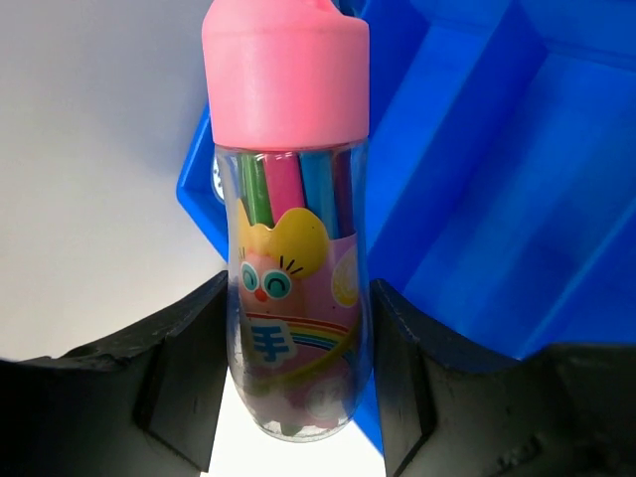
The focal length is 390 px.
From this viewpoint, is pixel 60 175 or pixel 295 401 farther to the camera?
pixel 60 175

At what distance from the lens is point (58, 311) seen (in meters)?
0.31

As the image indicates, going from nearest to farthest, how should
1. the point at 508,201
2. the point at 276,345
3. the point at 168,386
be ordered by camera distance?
1. the point at 168,386
2. the point at 276,345
3. the point at 508,201

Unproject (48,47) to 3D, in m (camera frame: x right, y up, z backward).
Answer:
(-0.155, 0.112, -0.222)

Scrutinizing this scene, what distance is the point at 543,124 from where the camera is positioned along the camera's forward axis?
201 mm

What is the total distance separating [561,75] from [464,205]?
3.15 inches

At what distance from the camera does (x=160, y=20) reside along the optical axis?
252mm

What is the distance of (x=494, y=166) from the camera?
21.6cm

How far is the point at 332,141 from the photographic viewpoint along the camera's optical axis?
9.5 centimetres

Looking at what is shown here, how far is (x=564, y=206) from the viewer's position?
7.55 inches

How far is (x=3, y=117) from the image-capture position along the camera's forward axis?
0.23 m

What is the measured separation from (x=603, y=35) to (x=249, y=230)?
0.17 m

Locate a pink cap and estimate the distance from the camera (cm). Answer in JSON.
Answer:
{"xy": [288, 89], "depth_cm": 8.8}

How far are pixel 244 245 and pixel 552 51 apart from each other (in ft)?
0.63

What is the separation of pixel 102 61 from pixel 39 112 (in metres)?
0.05

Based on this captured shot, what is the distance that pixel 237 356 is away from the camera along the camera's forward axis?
0.389 feet

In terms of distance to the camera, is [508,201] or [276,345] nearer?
[276,345]

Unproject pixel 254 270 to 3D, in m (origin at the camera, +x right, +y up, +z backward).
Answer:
(-0.017, -0.008, -0.105)
